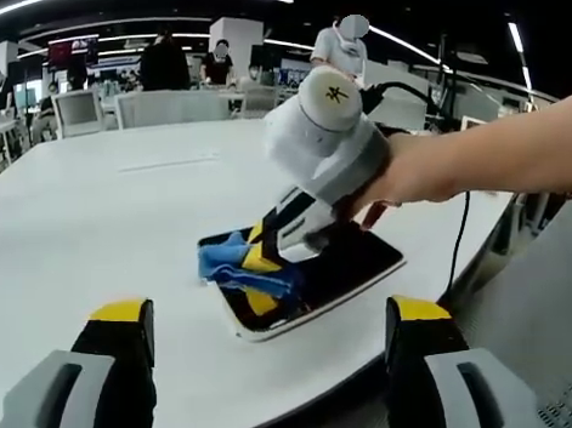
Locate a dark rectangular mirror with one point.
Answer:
(340, 269)

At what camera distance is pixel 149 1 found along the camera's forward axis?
10.964 ft

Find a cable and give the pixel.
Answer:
(456, 249)

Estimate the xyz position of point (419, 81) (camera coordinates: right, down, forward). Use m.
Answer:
(0.910, -0.849, 1.380)

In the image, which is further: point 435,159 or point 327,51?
point 327,51

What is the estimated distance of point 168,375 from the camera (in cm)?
15.8

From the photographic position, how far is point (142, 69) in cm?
183.8

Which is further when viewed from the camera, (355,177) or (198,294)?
(198,294)

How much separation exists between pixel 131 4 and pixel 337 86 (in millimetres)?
6042

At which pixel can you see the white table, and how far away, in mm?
(98,224), 317 mm

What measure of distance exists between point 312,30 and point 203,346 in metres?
6.740

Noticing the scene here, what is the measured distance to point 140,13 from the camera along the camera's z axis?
11.823 feet

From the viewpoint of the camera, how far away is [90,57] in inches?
69.68

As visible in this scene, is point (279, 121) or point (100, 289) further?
point (100, 289)

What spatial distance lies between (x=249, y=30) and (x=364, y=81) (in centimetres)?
530.7

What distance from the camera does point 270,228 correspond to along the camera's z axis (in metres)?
0.245

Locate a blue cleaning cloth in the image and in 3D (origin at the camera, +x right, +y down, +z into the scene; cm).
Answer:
(232,263), at (-5.4, 5.1, 25.7)

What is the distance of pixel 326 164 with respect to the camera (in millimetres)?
156

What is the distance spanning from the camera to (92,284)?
218 millimetres

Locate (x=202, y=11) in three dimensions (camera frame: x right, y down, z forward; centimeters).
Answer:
(-180.1, -450.2, 419.9)

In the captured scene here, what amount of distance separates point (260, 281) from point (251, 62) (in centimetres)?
458.8
